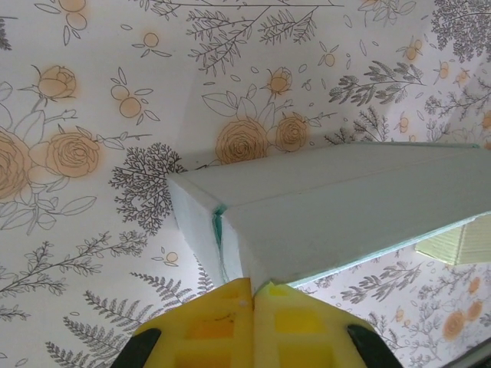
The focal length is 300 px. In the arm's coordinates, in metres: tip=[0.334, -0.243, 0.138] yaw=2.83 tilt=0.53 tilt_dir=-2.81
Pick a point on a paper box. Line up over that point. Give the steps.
Paper box: at (292, 218)
Going straight down, the gripper lands at: (221, 259)
Error right in the picture ≈ 0.019 m
Error up in the picture ≈ 0.020 m
Picture right, in the arm's axes = (cos(yaw), sin(yaw)) = (cos(2.83), sin(2.83)) = (-0.952, 0.307)
Picture up, in the arm's axes = (-sin(yaw), cos(yaw)) = (-0.307, -0.952)
Move = error right * picture right + error up * picture up = 0.019 * (-0.952, 0.307) + 0.020 * (-0.307, -0.952) = (-0.024, -0.013) m
New position = tip + move = (0.334, -0.243) + (-0.024, -0.013) = (0.310, -0.256) m
Distance to move = sqrt((-0.024)^2 + (-0.013)^2) = 0.027 m
Lined up to begin with (within 0.02 m)? 0.027 >= 0.02, so no
